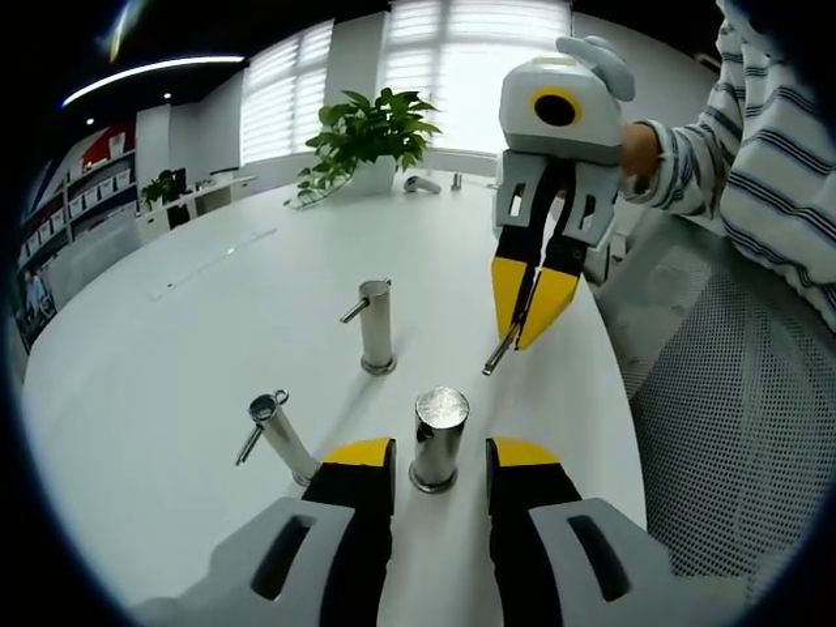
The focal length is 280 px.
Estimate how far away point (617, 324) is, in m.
0.29
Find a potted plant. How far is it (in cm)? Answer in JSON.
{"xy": [366, 126], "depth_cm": 64.0}
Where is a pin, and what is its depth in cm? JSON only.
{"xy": [439, 439], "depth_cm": 9.5}
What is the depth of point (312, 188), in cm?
61.4
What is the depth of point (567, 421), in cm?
16.8
